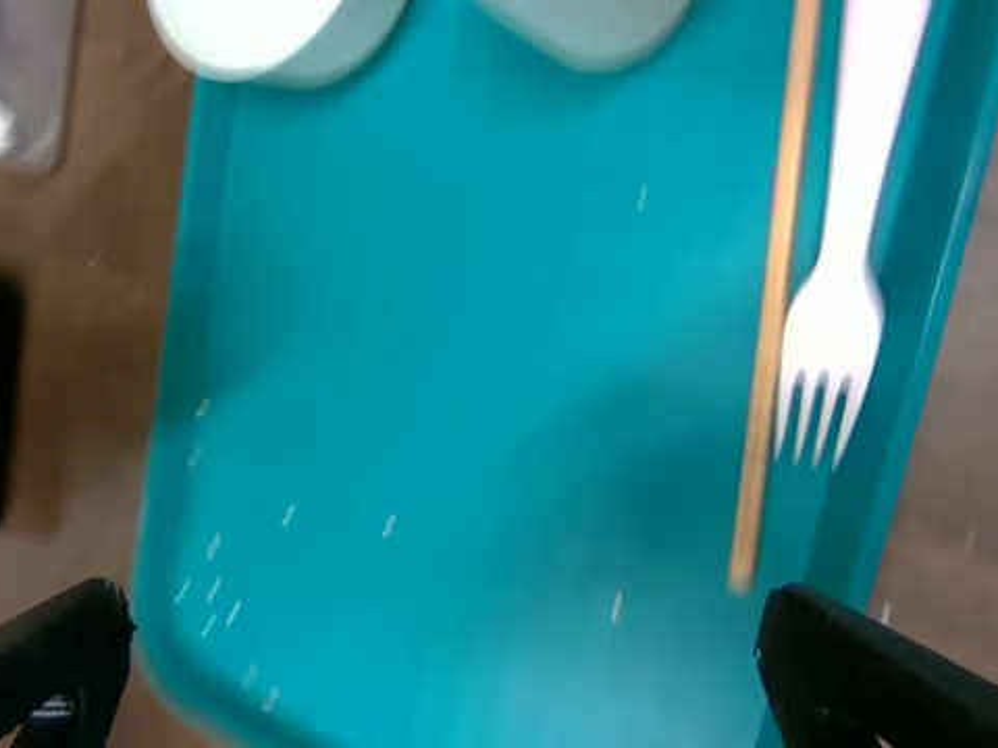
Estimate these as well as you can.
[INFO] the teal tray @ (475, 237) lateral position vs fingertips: Right by 1.1 cm
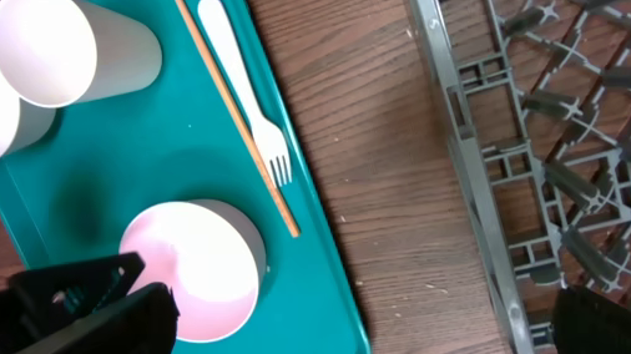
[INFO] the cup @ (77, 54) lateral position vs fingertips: Left by 19.1 cm
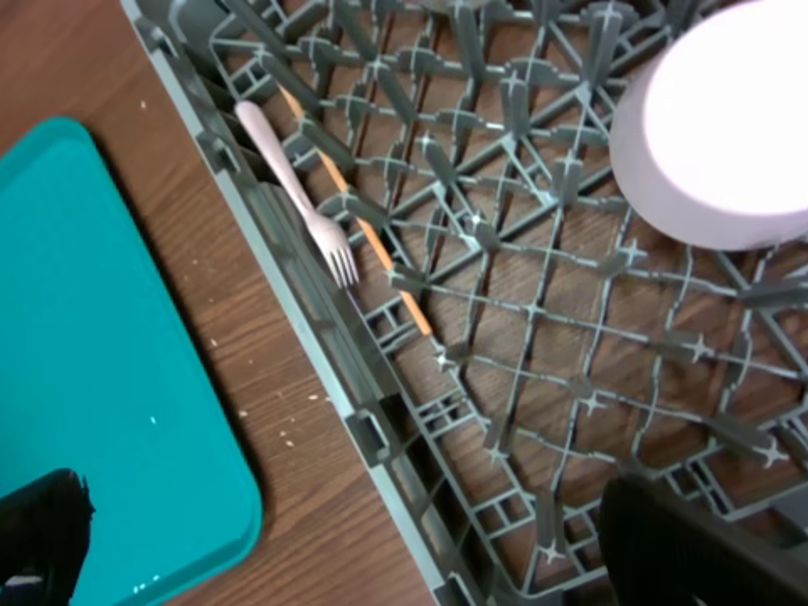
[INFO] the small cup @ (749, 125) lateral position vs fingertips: Right by 17.3 cm
